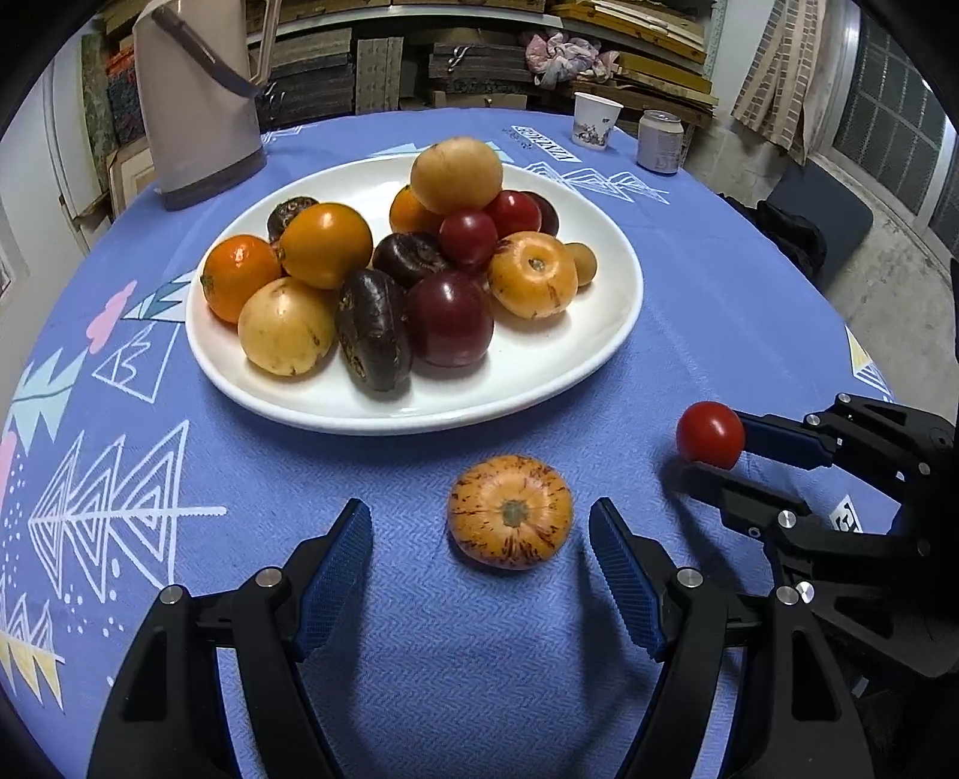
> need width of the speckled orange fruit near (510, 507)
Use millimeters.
Close to 39 millimeters.
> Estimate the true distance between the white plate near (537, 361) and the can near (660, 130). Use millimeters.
roughly 447 millimeters
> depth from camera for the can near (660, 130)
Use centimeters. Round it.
Around 35 centimeters.
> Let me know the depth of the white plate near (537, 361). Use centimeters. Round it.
It's about 17 centimeters away.
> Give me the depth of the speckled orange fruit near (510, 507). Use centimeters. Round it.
Close to 11 centimeters.
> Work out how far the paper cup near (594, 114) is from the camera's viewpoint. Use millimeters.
Somewhere near 380 millimeters.
